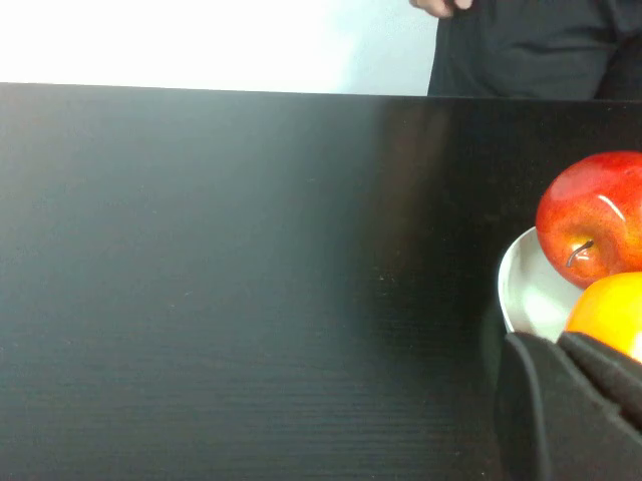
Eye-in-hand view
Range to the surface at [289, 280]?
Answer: about 36.2 centimeters
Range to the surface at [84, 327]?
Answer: about 34.6 centimeters
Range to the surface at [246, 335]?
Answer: about 33.2 centimeters
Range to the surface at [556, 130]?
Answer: about 46.6 centimeters
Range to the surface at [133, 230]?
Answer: about 41.0 centimeters
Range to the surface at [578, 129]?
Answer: about 46.3 centimeters
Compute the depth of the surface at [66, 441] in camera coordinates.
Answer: about 29.0 centimeters
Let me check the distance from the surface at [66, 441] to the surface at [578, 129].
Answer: about 40.5 centimeters
